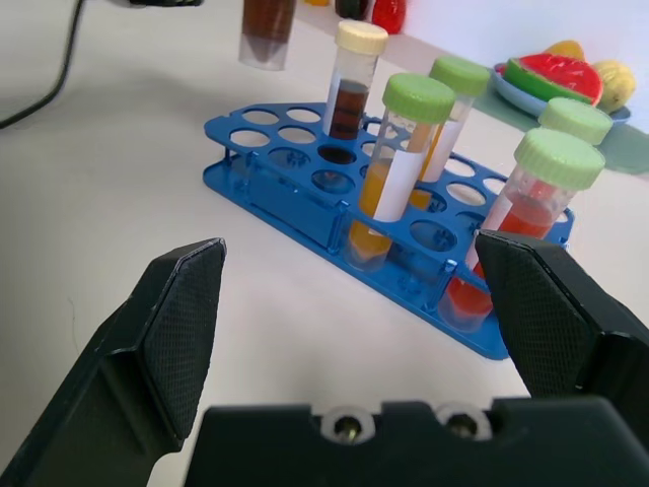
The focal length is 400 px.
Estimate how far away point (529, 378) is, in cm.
7.8
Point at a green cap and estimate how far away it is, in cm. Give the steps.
Location: (416, 96)
Edge pixels: (386, 86), (451, 110)
Apparent span = sqrt((451 - 386)**2 + (110 - 86)**2) = 69 px
Real span ~ 3.3 cm
Depth = focal length * real span / apparent span = 400 * 3.3 / 69 = 19.1 cm
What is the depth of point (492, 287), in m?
0.097
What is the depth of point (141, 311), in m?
0.066
